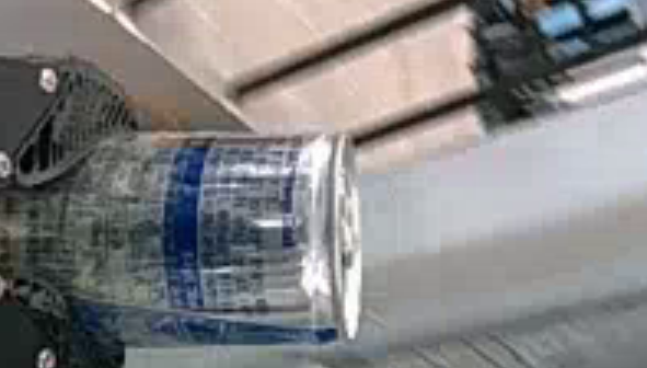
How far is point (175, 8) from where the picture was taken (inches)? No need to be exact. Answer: 54 inches
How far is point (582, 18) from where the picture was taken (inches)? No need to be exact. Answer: 199 inches
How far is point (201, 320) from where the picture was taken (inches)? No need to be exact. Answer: 6 inches
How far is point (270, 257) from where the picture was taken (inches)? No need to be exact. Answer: 6 inches
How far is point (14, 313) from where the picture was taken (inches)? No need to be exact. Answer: 6 inches
